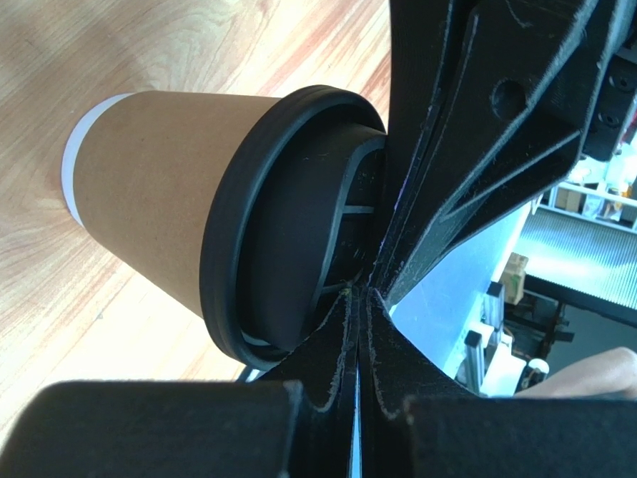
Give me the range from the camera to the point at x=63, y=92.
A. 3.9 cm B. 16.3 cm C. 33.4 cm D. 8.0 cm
B. 16.3 cm
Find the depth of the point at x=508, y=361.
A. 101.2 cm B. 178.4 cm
A. 101.2 cm
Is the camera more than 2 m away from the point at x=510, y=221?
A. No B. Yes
A. No
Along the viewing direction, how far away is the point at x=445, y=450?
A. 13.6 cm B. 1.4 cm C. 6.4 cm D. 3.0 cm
D. 3.0 cm
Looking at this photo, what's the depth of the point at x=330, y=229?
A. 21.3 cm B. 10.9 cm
B. 10.9 cm
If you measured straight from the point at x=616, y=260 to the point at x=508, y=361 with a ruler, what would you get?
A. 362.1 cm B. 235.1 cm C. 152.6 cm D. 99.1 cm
A. 362.1 cm
